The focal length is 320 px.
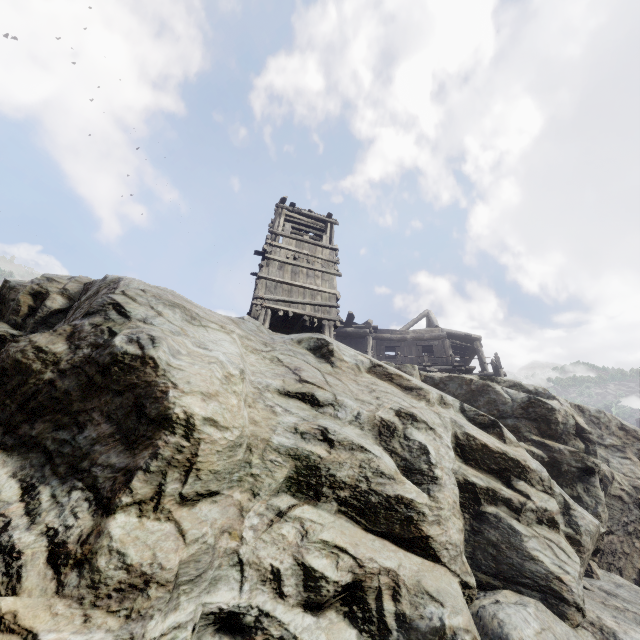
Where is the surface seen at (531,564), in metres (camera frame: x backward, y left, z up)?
(-4.11, -2.72, -3.14)

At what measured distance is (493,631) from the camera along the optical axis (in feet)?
10.5

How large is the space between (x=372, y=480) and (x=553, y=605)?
2855 millimetres

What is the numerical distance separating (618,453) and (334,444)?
10664 mm

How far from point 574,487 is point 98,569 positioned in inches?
333

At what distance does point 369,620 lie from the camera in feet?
9.19

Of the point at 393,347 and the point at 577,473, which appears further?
the point at 393,347

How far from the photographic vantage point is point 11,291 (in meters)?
4.44

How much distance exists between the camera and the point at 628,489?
27.3 feet

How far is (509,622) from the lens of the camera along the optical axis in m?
3.22

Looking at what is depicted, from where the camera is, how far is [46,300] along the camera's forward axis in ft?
14.4

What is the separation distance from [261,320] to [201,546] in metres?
11.0

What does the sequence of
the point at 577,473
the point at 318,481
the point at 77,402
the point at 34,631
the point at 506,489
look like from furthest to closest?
the point at 577,473 > the point at 506,489 > the point at 318,481 > the point at 77,402 > the point at 34,631

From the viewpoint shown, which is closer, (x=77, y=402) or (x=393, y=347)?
(x=77, y=402)

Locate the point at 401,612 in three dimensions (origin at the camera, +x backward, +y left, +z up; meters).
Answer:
(-2.85, -0.73, -2.61)

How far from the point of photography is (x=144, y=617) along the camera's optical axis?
184cm

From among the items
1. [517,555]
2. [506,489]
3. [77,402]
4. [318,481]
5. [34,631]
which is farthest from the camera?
[506,489]

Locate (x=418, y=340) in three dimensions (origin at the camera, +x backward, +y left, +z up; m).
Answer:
(-21.25, -6.54, -1.36)

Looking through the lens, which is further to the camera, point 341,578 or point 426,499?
point 426,499

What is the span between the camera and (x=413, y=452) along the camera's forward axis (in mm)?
4004

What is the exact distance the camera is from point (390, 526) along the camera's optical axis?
11.3ft

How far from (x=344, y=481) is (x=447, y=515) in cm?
145

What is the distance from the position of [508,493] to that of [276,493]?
12.4 feet
